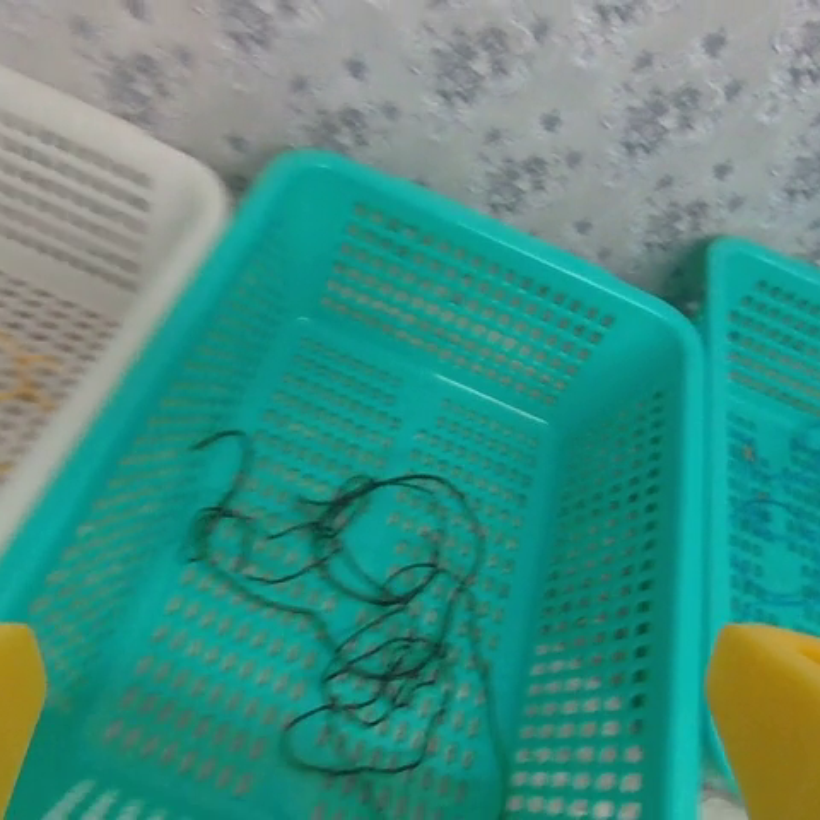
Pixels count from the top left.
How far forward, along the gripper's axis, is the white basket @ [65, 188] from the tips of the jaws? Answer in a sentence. For the fingertips to be even with the white basket @ [65, 188], the arm must advance 31.3 cm.
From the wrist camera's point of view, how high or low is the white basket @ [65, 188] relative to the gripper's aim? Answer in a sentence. The up/down offset of the white basket @ [65, 188] from the tool axis, in the gripper's frame, is 2.4 cm up.
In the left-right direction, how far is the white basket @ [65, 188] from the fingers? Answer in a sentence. The left/right gap between the gripper fingers and the white basket @ [65, 188] measures 16.9 cm to the left.
